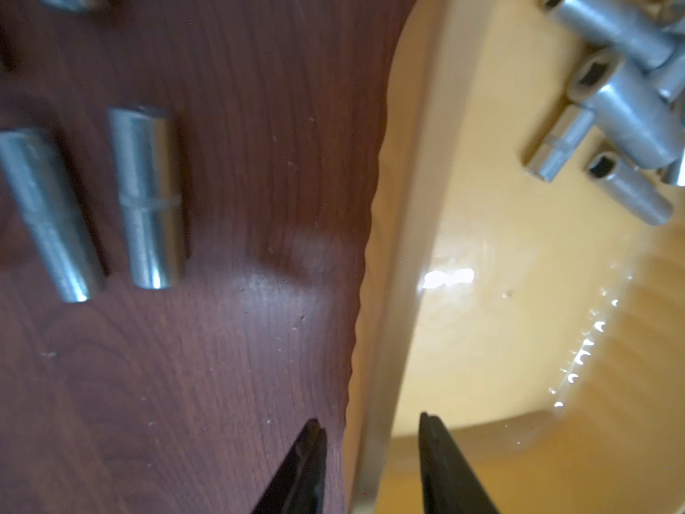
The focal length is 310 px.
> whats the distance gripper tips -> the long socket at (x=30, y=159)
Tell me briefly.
Estimated at 11.6 cm.
